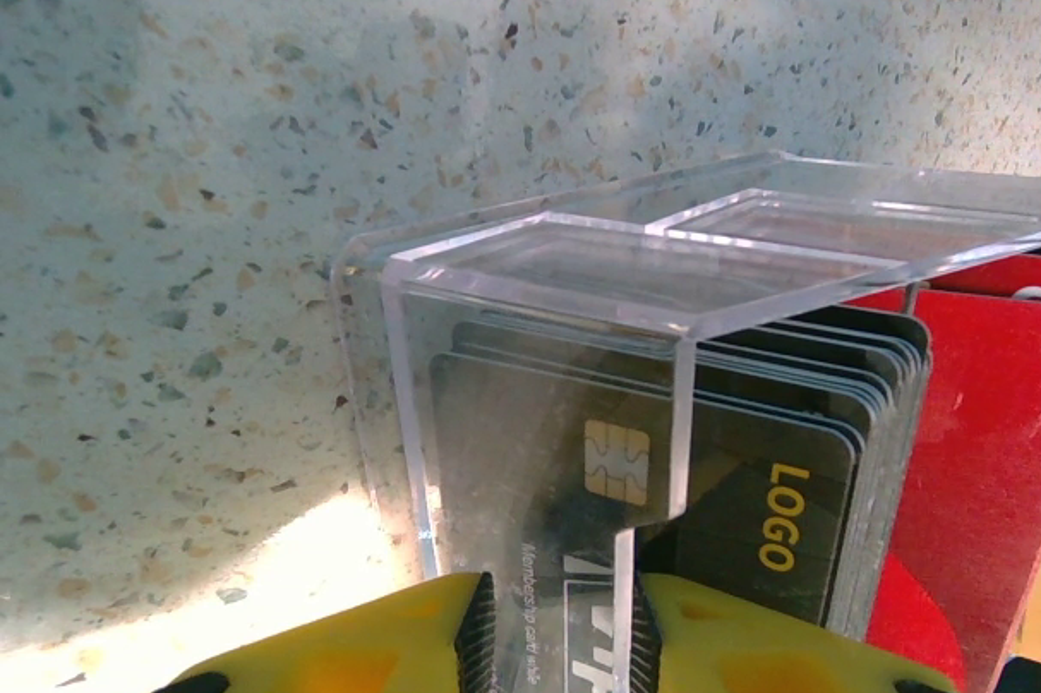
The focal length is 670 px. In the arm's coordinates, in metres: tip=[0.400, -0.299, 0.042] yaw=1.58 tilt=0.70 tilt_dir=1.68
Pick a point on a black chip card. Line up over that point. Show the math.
Black chip card: pixel (772, 500)
Where the gripper would land: (557, 606)
Gap right in the image: about 0.012 m
Gap up in the image: about 0.025 m
Image right, in the arm's axes = (cos(yaw), sin(yaw)) = (cos(1.58), sin(1.58)) = (-0.009, 1.000)
Image up, in the arm's axes = (-sin(yaw), cos(yaw)) = (-1.000, -0.009)
Move = gap right * image right + gap up * image up = 0.012 * (-0.009, 1.000) + 0.025 * (-1.000, -0.009) = (-0.025, 0.012) m
Target = tip + move = (0.400, -0.299) + (-0.025, 0.012) = (0.375, -0.287) m
Length of the move = sqrt((-0.025)^2 + 0.012^2) = 0.028 m
Lined up before moving (within 0.02 m)? 0.028 >= 0.02, so no
